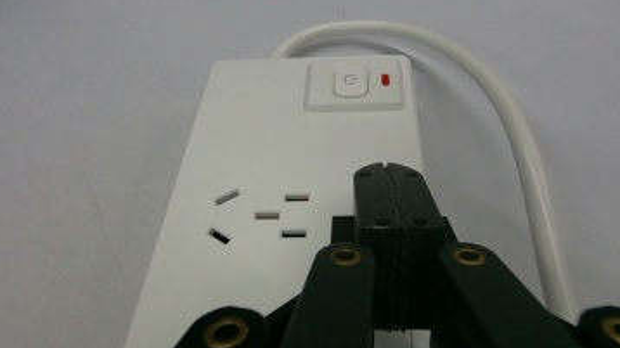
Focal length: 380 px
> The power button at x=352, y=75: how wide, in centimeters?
1.3 cm.
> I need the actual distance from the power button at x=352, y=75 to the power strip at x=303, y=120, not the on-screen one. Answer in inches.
1.1 in.
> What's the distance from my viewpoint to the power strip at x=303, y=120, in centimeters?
14.0 cm.
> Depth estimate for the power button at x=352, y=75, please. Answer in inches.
5.9 in.
